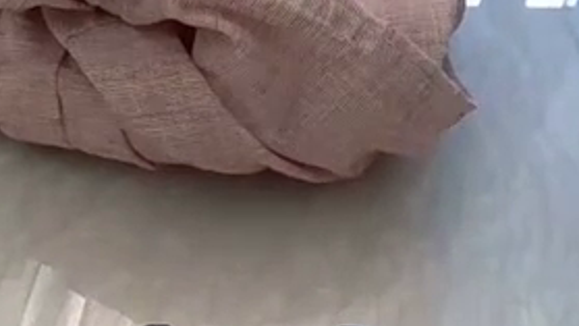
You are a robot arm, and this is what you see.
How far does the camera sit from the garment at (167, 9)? ~22.1cm
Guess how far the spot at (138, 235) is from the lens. ~24.7cm
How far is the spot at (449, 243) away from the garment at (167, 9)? ~12.9cm
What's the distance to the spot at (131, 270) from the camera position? ~23.4cm
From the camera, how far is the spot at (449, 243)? ~25.4cm
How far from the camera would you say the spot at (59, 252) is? ~23.8cm
